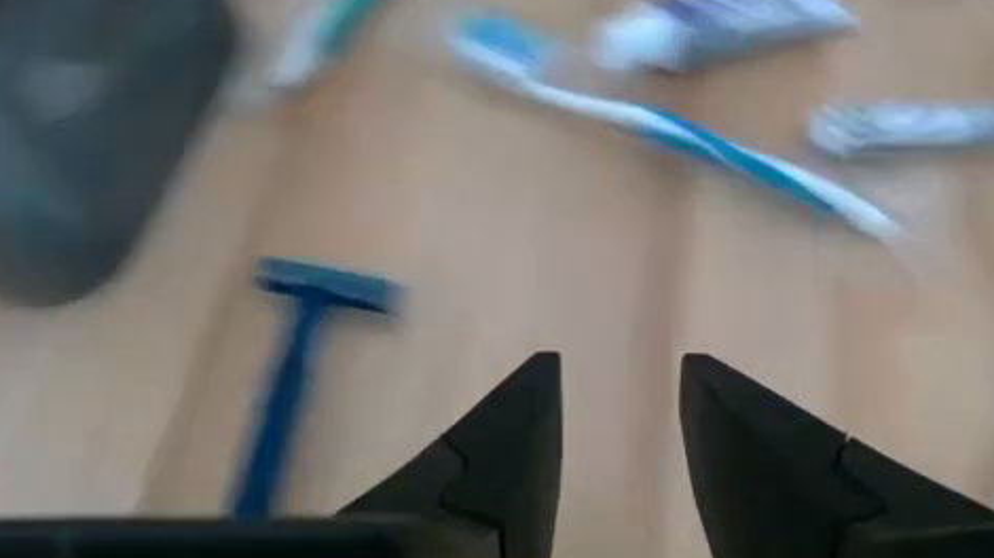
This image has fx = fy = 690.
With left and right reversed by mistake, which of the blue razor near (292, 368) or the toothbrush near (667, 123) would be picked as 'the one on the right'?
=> the blue razor
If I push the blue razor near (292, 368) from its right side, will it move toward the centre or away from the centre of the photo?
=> away from the centre
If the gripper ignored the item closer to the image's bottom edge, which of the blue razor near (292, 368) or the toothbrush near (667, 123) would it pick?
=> the toothbrush
